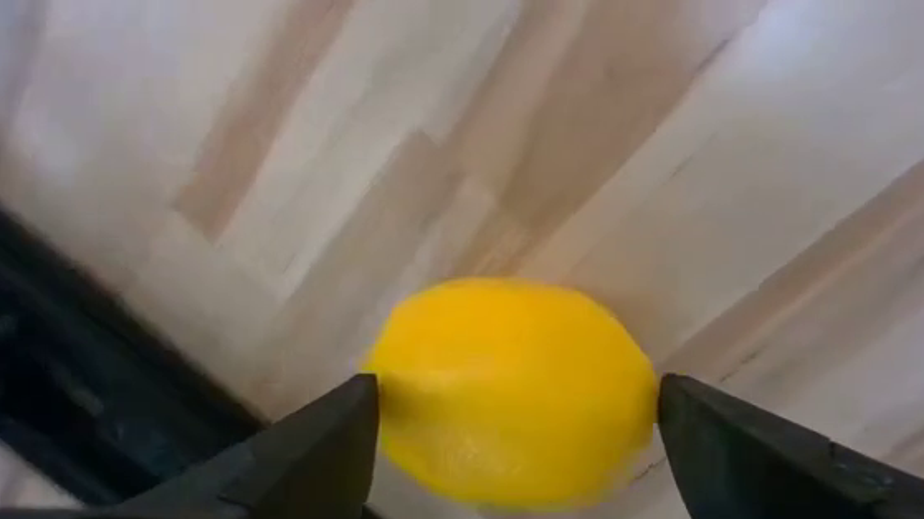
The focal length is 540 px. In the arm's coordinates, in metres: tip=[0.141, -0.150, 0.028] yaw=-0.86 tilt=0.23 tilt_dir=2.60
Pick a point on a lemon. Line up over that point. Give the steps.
Lemon: at (513, 392)
Going straight down, the gripper lands at: (521, 395)
Error right in the image ≈ -0.002 m
Error up in the image ≈ 0.004 m
Image right, in the arm's axes = (cos(yaw), sin(yaw)) = (cos(-0.86), sin(-0.86)) = (0.652, -0.758)
Image up, in the arm's axes = (-sin(yaw), cos(yaw)) = (0.758, 0.652)
Move = error right × image right + error up × image up = -0.002 × (0.652, -0.758) + 0.004 × (0.758, 0.652) = (0.002, 0.004) m
Goal = tip + move = (0.141, -0.150) + (0.002, 0.004) = (0.143, -0.146) m
Distance to move = √(0.002² + 0.004²) = 0.004 m
Lined up to begin with (within 0.02 m)? 0.004 < 0.02, so yes
